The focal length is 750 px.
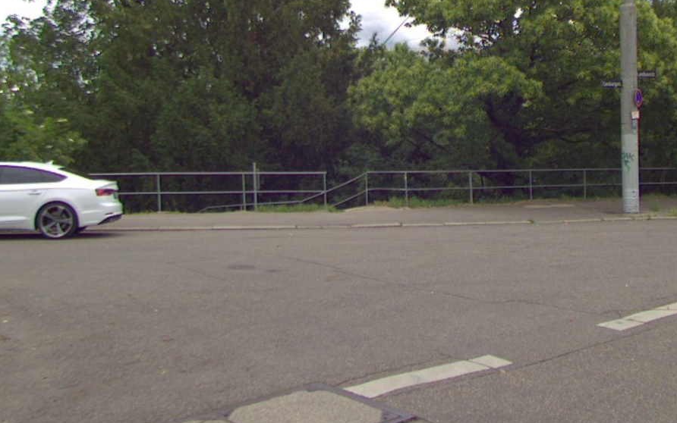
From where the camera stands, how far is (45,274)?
951cm

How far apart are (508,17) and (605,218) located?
30.2ft

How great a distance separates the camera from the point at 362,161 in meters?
23.7

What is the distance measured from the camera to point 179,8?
26.6 meters

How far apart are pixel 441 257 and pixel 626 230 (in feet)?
18.0

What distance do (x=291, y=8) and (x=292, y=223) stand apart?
9.53 metres

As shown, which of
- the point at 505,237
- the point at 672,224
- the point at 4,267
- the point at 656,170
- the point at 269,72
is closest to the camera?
the point at 4,267

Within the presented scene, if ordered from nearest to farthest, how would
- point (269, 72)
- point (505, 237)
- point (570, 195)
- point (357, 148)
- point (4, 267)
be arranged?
point (4, 267) → point (505, 237) → point (570, 195) → point (357, 148) → point (269, 72)

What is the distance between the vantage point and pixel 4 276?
9.55 meters

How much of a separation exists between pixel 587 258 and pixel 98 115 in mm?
16710

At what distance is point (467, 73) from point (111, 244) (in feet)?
36.2

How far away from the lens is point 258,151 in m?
23.5

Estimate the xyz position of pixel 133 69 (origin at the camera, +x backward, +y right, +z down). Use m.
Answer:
(-23.90, -6.52, -4.36)

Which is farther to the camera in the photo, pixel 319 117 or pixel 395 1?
pixel 395 1

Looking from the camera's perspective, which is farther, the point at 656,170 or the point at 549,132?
the point at 656,170

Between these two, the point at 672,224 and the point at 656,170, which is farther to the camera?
the point at 656,170

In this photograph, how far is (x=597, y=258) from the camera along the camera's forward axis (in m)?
10.4

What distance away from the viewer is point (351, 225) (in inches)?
660

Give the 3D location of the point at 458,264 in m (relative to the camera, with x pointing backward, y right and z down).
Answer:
(-9.90, 1.57, 0.67)

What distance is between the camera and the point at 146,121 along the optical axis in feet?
79.6

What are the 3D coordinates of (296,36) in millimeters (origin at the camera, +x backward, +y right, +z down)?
(-23725, -1350, -5368)

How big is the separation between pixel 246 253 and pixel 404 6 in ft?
47.6

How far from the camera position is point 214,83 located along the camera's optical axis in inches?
856
